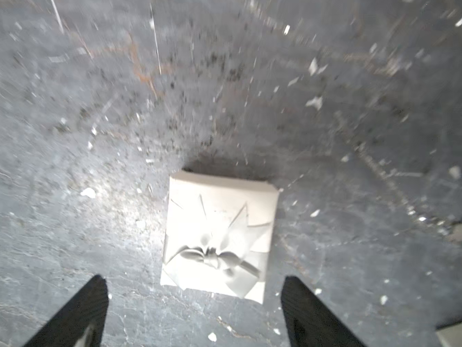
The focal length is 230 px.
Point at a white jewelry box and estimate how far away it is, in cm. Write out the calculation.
Pixel: (220, 233)
Opposite edges: (165, 228), (270, 244)
Apparent span = sqrt((270 - 165)^2 + (244 - 228)^2) = 106 px
Real span: about 7.0 cm
Depth = focal length * real span / apparent span = 230 * 7.0 / 106 = 15.2 cm
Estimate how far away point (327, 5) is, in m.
0.16
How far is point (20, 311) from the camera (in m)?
0.21
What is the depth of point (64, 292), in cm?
20.7
